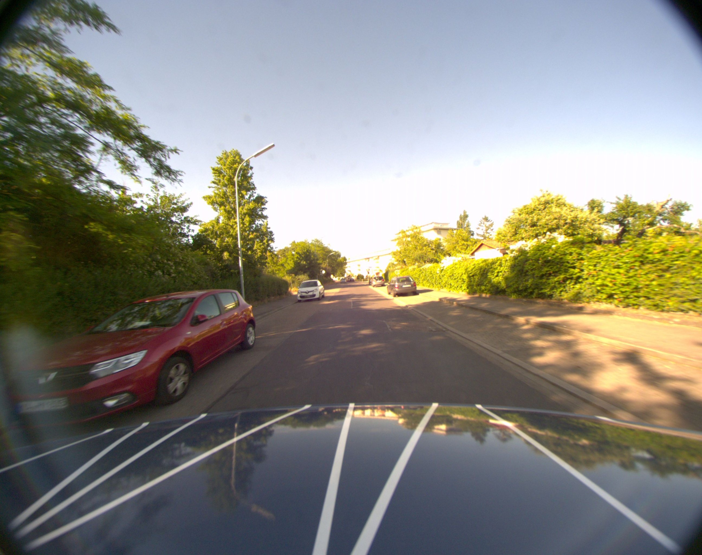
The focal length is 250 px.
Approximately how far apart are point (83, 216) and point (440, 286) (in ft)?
59.4

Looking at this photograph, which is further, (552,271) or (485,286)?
(485,286)

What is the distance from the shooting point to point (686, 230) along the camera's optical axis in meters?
12.1

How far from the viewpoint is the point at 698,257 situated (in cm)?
481

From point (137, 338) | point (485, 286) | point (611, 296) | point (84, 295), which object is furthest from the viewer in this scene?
point (485, 286)

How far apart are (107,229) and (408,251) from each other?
5777 centimetres

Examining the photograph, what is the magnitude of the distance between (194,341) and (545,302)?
10.7 m

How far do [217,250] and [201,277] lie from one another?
3.17 m

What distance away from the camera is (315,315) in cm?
1139

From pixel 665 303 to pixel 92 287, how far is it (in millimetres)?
13914

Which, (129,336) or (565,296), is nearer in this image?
(129,336)

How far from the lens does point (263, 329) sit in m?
9.21

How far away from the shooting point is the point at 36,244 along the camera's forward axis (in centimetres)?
587

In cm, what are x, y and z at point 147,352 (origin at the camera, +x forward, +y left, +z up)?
(318, 264, -92)

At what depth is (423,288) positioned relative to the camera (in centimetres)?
2227

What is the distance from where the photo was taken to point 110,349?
3263 millimetres

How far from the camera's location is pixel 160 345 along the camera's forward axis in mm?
3353

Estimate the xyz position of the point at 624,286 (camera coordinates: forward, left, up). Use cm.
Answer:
(602, -665, -15)

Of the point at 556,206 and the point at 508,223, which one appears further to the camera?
the point at 508,223

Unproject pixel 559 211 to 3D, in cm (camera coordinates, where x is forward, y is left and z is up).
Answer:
(1020, -857, 284)

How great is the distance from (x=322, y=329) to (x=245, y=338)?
106 inches

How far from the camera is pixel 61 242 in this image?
6887mm

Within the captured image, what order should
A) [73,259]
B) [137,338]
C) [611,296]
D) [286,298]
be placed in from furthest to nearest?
[286,298] > [73,259] > [611,296] > [137,338]
